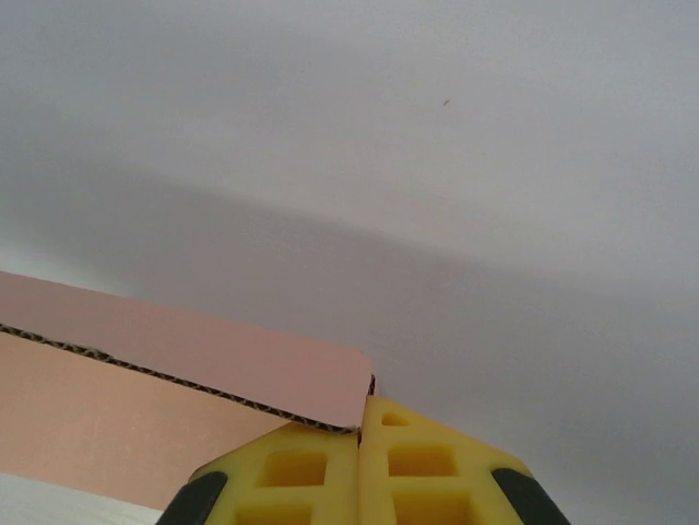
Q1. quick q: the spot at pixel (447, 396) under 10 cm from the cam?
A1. No

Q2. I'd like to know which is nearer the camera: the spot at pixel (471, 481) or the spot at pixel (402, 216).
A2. Weighing the spot at pixel (471, 481) against the spot at pixel (402, 216) for camera distance, the nearer is the spot at pixel (471, 481).

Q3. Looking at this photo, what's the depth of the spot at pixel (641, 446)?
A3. From the lens, the spot at pixel (641, 446) is about 19 cm away.

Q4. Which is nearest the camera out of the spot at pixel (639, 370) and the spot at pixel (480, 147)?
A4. Looking at the spot at pixel (639, 370) and the spot at pixel (480, 147), the camera sits closer to the spot at pixel (639, 370).

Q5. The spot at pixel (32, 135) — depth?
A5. The depth of the spot at pixel (32, 135) is 27 cm.

